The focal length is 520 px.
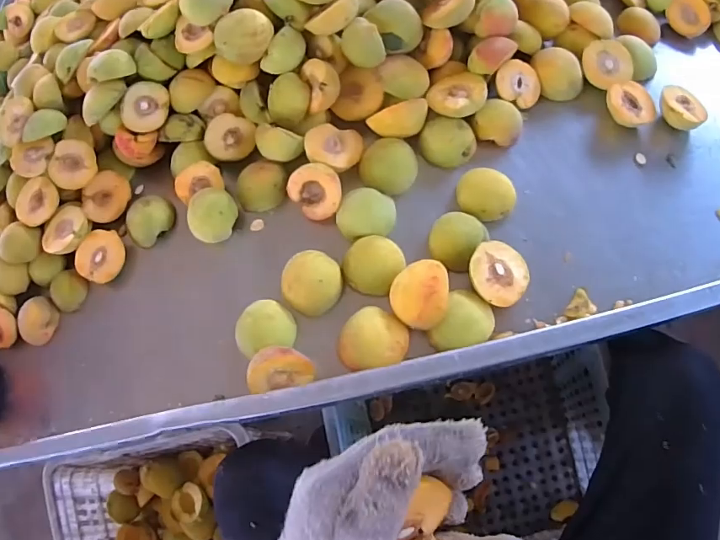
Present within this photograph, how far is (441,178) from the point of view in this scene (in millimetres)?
561

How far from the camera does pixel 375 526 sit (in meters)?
0.20

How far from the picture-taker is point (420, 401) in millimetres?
883

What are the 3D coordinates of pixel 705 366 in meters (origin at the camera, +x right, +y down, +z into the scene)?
(0.324, 0.083, 0.400)

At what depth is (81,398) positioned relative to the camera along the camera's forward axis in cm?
55.4

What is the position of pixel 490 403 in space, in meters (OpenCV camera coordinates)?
(0.220, 0.223, 0.833)

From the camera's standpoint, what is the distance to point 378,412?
85.2cm

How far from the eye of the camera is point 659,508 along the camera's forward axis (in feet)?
1.18

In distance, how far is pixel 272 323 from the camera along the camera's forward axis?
500mm

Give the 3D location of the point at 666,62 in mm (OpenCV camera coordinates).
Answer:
(406, -289, 567)

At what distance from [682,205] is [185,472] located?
29.99 inches

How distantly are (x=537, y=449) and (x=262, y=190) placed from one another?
0.61 meters

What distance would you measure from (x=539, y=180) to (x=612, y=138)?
0.372 ft

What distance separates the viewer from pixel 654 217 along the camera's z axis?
502mm

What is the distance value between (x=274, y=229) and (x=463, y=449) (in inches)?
15.13

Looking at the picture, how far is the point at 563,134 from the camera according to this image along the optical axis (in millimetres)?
559
